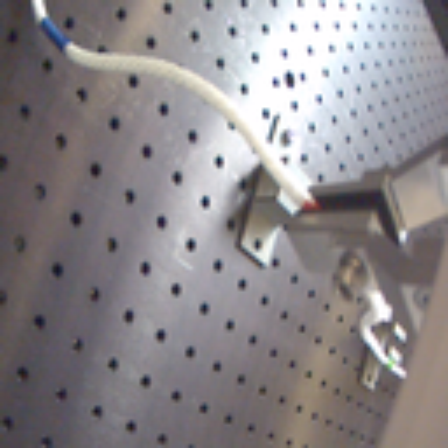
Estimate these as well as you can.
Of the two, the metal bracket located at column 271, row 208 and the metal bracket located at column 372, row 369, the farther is the metal bracket located at column 372, row 369.
